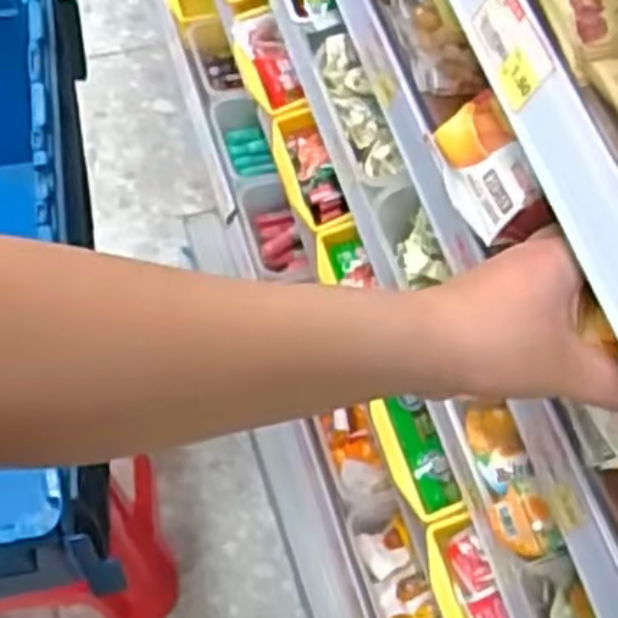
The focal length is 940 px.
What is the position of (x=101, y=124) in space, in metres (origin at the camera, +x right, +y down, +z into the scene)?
(-0.405, -0.363, 1.882)

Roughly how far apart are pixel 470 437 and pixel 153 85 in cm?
139.1

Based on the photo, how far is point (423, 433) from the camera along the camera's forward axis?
100.1cm

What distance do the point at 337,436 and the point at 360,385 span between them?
81.3 centimetres

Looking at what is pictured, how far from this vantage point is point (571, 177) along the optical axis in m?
0.468

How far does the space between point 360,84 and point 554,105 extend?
1.382ft

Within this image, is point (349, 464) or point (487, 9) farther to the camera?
point (349, 464)

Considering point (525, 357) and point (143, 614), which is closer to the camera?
point (525, 357)

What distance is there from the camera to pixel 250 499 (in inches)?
57.95

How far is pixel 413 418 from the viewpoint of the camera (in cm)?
100.1

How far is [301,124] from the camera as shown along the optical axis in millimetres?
1166

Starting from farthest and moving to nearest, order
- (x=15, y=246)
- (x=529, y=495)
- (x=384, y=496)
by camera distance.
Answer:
(x=384, y=496) > (x=529, y=495) > (x=15, y=246)

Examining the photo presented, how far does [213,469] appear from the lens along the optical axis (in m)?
1.496

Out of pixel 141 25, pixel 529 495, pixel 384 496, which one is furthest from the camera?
pixel 141 25

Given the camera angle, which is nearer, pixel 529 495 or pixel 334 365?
pixel 334 365

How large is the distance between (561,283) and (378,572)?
2.753 ft

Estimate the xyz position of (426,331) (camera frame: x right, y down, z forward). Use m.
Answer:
(0.056, 0.011, 0.442)

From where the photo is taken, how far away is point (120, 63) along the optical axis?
1.951 metres

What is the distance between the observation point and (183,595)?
1.376 metres

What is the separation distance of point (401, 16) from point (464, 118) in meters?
0.137

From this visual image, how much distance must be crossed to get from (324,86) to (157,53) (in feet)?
3.846

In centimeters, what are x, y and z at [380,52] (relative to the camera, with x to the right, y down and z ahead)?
(5.6, -20.2, 73.4)

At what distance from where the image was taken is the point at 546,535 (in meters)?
0.652
